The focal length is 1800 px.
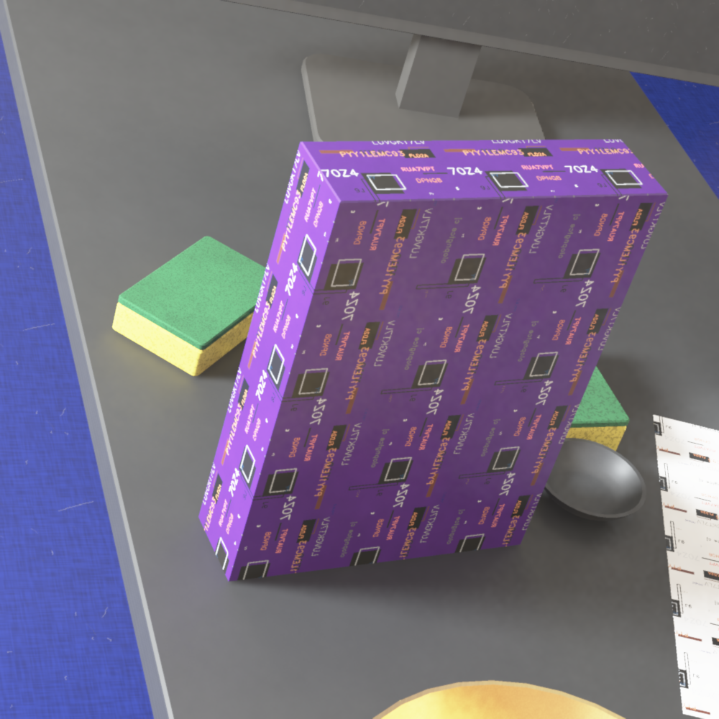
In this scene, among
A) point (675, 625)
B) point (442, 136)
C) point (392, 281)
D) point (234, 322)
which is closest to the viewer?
point (392, 281)

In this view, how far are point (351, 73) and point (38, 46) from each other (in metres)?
0.280

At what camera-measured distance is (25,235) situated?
7.764ft

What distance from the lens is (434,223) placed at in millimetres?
969

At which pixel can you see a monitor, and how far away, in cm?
(454, 49), 156.5 cm

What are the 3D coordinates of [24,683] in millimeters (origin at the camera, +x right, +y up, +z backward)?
(-331, -321, -1784)

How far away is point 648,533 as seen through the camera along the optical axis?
1238mm

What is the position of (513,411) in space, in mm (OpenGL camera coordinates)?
(94, -32, -1100)

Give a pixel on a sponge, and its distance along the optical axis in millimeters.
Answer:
(193, 305), 1259 millimeters

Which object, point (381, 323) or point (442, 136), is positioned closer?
point (381, 323)

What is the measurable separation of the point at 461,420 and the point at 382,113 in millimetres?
557

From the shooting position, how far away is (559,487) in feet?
4.090

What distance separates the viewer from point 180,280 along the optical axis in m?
1.279

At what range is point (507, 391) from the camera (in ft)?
3.561

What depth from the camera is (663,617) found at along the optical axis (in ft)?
3.854

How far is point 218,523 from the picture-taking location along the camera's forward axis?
1.108 metres

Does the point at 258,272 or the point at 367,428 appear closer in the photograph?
the point at 367,428

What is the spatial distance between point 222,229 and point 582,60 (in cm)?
38.5

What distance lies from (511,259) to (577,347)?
9.9 centimetres
